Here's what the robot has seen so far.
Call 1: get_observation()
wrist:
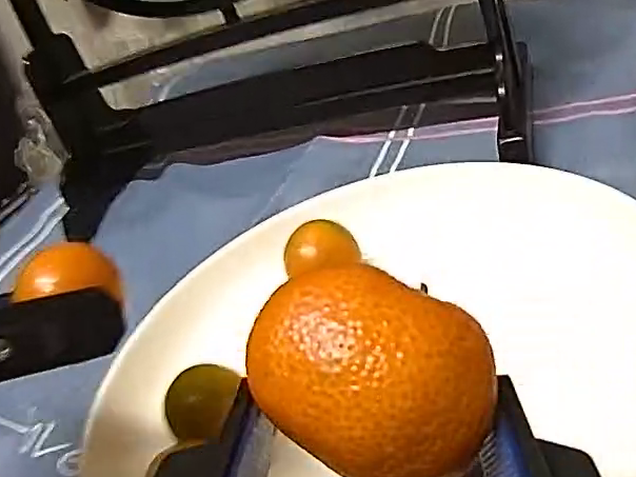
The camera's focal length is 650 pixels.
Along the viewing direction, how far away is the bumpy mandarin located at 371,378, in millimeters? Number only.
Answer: 97
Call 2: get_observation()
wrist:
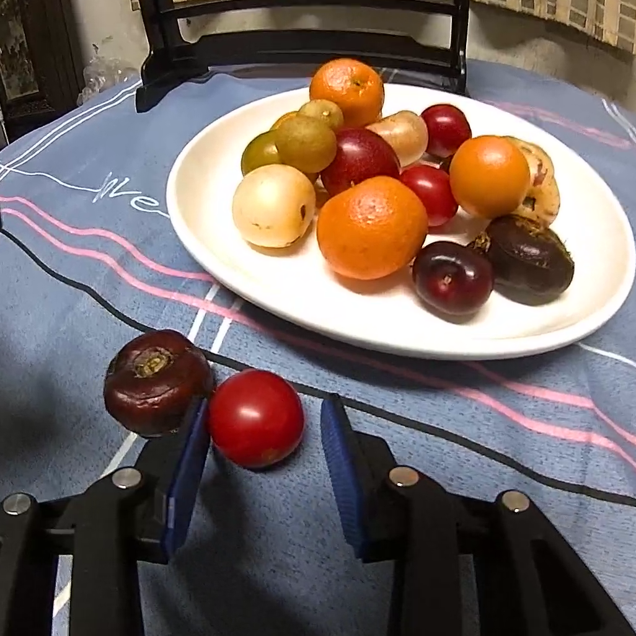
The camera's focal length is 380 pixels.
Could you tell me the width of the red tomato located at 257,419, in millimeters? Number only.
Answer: 29
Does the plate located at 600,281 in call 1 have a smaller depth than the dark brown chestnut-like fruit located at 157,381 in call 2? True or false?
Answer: False
